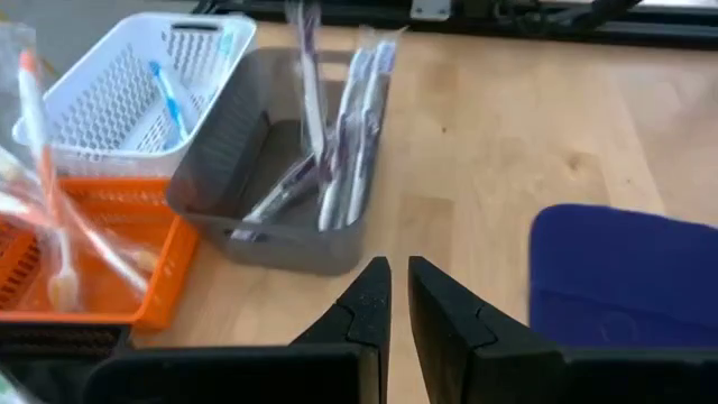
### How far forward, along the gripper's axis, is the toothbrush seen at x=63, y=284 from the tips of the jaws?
about 13.1 centimeters

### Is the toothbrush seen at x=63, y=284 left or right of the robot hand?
left

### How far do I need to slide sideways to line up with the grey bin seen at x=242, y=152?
12.4 centimeters left

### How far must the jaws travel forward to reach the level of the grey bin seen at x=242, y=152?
about 24.5 centimeters

